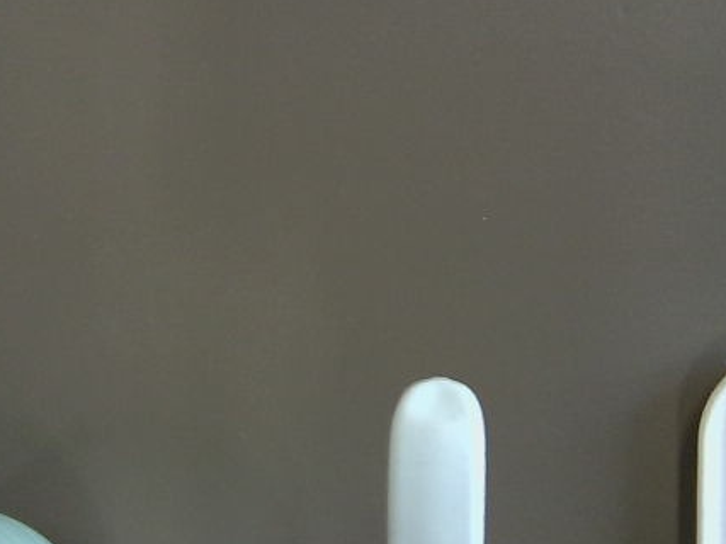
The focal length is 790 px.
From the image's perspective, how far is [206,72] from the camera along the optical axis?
0.317m

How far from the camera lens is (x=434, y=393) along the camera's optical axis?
0.152m

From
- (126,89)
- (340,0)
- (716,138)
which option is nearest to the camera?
(716,138)

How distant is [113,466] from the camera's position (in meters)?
0.329

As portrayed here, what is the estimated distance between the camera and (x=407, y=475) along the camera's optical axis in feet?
0.479

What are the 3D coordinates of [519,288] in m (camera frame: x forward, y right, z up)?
(0.289, 0.057, -0.006)

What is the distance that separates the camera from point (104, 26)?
328 mm

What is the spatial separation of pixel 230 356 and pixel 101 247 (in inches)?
2.88

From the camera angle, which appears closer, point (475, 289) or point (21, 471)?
point (475, 289)

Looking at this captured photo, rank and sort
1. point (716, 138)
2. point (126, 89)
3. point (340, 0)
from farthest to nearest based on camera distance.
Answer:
point (126, 89), point (340, 0), point (716, 138)

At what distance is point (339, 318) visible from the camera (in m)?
0.305

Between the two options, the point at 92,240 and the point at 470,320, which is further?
the point at 92,240

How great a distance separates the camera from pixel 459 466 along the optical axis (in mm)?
145

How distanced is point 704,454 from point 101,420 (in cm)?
23.2

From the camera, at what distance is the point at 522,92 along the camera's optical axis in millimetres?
288

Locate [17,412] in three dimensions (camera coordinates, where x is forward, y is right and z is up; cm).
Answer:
(34.0, -14.8, -6.0)

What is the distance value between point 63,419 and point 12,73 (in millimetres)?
151

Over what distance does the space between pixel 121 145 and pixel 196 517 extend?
0.510 feet

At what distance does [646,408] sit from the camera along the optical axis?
0.279m

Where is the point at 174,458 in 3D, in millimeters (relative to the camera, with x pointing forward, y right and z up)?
(323, -76, -75)

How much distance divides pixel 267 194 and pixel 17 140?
11.8cm

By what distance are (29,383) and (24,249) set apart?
2.26 inches

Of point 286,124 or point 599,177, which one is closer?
point 599,177
